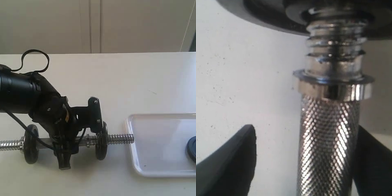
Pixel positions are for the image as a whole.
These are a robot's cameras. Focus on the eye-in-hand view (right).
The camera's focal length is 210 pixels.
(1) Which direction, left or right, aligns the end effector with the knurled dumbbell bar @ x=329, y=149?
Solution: right
